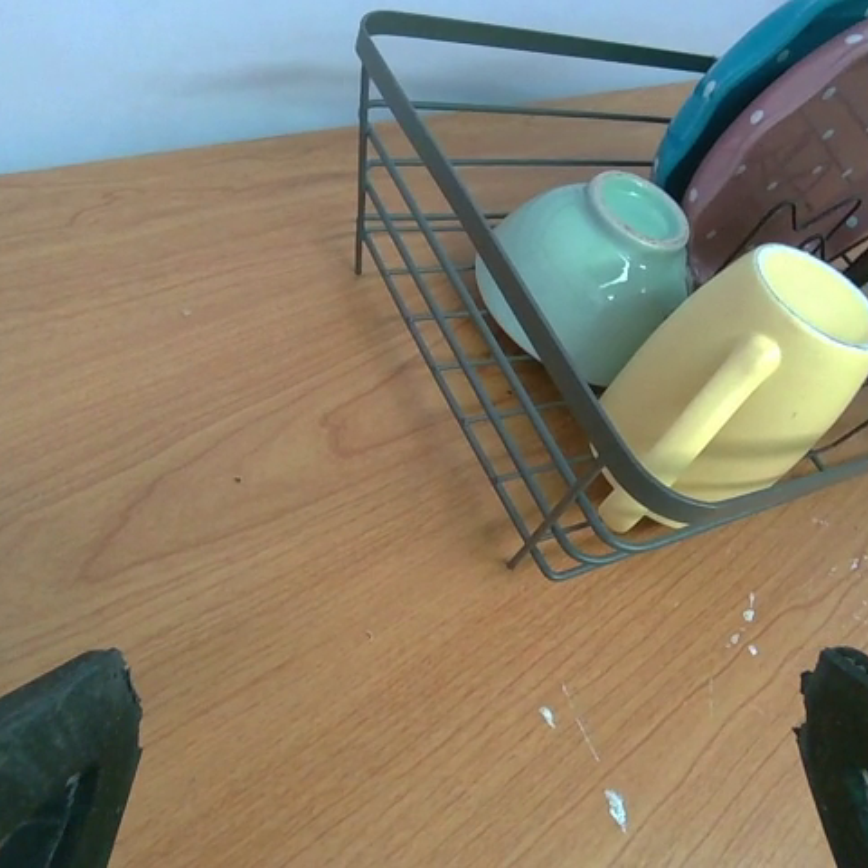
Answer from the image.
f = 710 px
<question>To measure how far the glossy yellow mug is from the gripper, holding the tape's zero end at the gripper, which way would the tape run as seen from the camera, right or left?
[A] left [B] right</question>
<answer>[B] right</answer>
<question>If you cut the picture in two and binned the half without the part of the pink plate located at (845, 140), which half, left or right, did you bin?
[A] right [B] left</question>
<answer>[B] left</answer>
